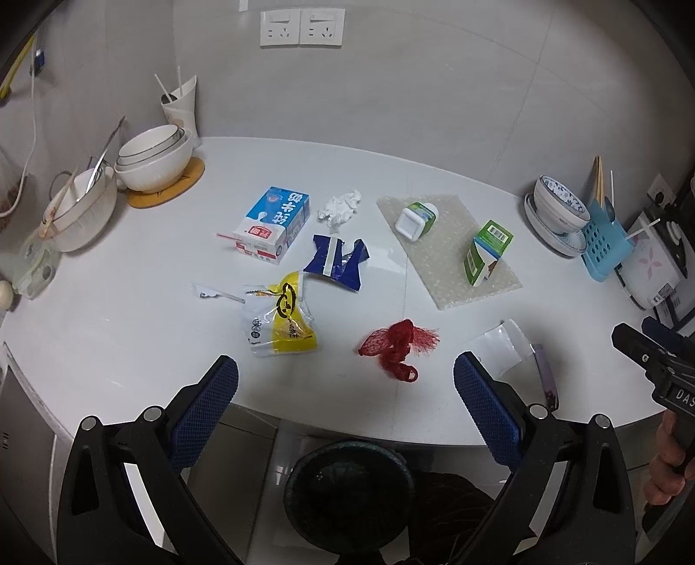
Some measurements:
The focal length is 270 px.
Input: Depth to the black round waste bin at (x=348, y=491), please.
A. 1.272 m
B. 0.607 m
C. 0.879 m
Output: B
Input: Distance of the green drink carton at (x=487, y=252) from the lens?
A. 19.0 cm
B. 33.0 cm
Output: B
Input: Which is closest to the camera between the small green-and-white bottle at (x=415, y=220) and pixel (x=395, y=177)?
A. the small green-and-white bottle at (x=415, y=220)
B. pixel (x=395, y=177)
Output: A
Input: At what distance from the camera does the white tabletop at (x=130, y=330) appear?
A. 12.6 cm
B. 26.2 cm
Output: B
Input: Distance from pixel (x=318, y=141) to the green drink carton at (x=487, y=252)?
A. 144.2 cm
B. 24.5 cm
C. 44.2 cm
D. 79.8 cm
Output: C
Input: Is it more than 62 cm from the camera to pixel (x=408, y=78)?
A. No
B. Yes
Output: A
